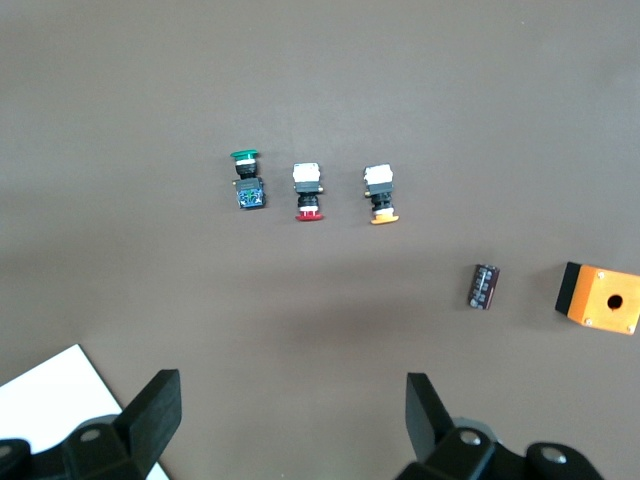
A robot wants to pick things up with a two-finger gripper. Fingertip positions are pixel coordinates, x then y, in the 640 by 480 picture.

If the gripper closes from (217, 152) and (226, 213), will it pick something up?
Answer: No

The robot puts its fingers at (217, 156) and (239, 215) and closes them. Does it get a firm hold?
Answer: No

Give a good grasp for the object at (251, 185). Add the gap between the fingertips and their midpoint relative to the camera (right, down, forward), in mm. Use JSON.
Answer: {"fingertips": [[226, 182], [269, 176]], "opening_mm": 62, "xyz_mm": [-106, -88, 551]}

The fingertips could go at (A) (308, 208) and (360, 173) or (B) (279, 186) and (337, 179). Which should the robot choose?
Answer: B

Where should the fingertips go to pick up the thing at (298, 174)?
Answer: [[289, 192], [329, 191]]

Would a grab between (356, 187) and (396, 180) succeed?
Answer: Yes

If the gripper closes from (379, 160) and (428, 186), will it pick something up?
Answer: No

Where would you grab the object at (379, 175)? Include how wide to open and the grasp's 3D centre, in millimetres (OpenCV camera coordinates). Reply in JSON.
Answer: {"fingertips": [[356, 197], [397, 191]], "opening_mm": 58, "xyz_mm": [77, -67, 550]}

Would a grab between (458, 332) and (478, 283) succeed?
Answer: No

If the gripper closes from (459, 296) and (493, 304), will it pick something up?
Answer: Yes

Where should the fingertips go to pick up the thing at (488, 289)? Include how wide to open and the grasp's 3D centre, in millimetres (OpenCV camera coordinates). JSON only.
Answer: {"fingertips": [[469, 309], [490, 258]], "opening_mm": 80, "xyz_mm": [230, 63, 564]}

